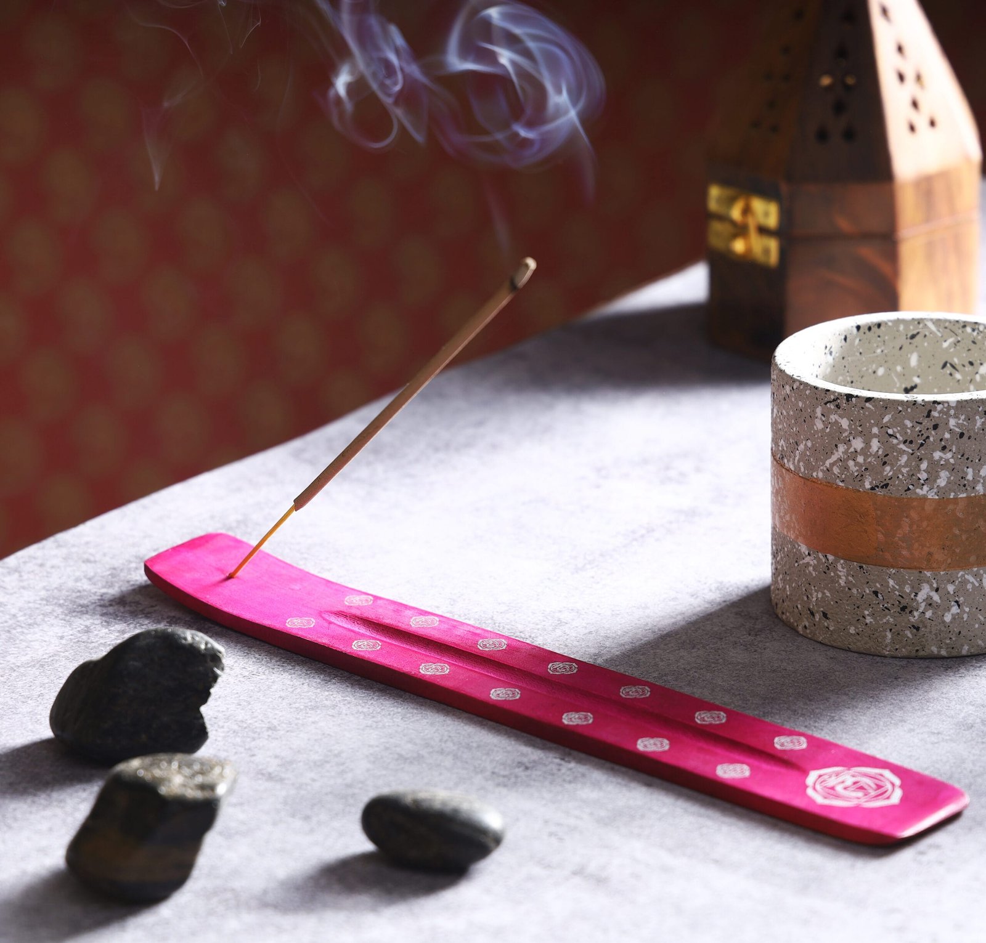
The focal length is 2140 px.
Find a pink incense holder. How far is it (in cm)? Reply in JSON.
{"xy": [558, 694], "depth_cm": 58.9}
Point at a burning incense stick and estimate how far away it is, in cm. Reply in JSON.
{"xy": [403, 397], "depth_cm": 63.3}
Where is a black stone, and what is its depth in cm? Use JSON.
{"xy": [140, 696], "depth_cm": 55.8}
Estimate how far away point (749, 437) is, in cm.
79.6
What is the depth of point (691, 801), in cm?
54.5
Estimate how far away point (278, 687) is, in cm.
60.4
